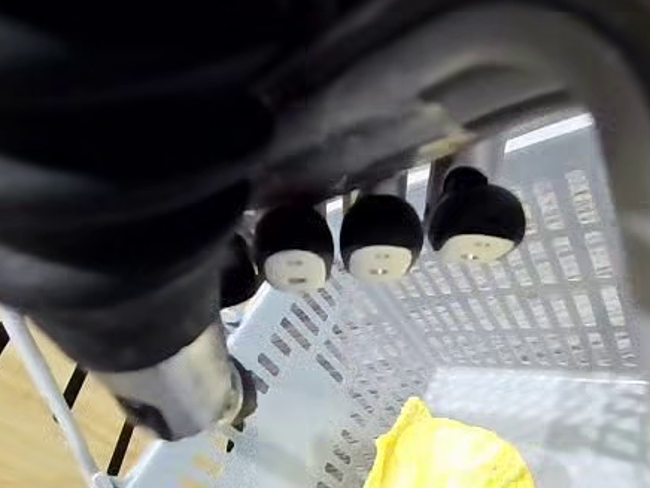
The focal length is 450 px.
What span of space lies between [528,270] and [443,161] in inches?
7.23

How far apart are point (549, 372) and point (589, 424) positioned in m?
0.045

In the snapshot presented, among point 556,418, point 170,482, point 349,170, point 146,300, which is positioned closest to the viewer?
point 146,300

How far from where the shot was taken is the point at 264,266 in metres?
0.112

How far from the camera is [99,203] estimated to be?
0.167 ft

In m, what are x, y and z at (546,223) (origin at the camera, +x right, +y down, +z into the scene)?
(0.117, -0.010, 0.252)

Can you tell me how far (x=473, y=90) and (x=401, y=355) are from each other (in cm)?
31.5

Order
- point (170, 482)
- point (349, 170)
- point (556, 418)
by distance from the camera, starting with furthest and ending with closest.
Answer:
point (556, 418), point (170, 482), point (349, 170)

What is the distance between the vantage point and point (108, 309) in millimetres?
59

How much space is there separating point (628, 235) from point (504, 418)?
29.9cm

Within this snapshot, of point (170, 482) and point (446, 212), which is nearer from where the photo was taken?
point (446, 212)

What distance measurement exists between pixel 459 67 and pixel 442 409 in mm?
327

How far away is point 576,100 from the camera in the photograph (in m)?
0.063

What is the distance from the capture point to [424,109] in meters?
0.074

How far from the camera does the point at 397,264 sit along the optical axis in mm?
118

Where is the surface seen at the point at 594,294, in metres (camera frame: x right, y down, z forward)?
(0.155, 0.030, 0.271)

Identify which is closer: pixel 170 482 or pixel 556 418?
pixel 170 482

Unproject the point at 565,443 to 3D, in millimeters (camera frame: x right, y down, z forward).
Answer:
(152, 127, 284)

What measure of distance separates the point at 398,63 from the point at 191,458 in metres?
0.211

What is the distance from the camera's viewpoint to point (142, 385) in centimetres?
7.5

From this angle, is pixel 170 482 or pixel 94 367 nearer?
pixel 94 367

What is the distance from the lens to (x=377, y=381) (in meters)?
0.336

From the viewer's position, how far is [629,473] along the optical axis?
25.6 centimetres
